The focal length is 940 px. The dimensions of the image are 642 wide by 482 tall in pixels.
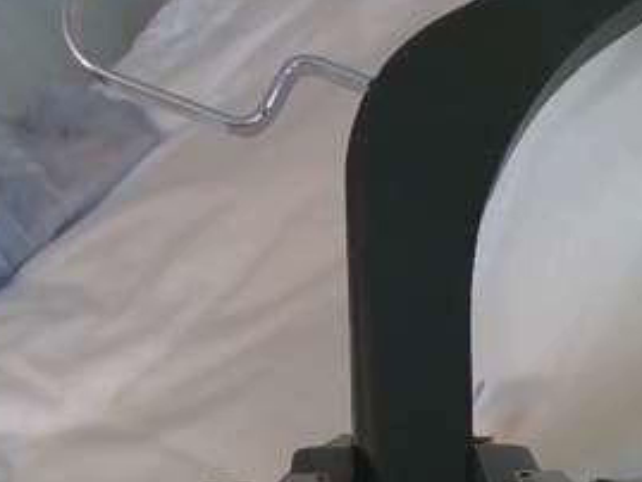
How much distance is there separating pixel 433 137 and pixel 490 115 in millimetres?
16

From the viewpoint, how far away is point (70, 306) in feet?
2.180

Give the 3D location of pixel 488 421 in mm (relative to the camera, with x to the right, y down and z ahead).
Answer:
(56, 60, 310)

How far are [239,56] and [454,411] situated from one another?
842mm

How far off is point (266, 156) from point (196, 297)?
0.132m

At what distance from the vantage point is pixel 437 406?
0.205 m

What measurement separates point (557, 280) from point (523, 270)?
0.081 ft

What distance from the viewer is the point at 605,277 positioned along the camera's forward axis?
342 mm

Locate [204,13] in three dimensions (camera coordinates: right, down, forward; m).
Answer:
(-0.177, -0.347, 1.445)

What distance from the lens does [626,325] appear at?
0.309m

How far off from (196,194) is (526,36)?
1.485ft

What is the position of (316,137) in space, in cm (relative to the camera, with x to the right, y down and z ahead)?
(-0.3, -6.8, 62.2)

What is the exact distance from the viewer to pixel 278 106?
26.95 inches

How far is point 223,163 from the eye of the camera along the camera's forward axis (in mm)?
688

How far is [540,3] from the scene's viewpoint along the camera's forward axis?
0.238 metres

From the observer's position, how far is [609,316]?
1.048 ft

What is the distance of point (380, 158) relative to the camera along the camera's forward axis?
0.761 feet

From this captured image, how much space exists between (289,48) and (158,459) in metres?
0.544
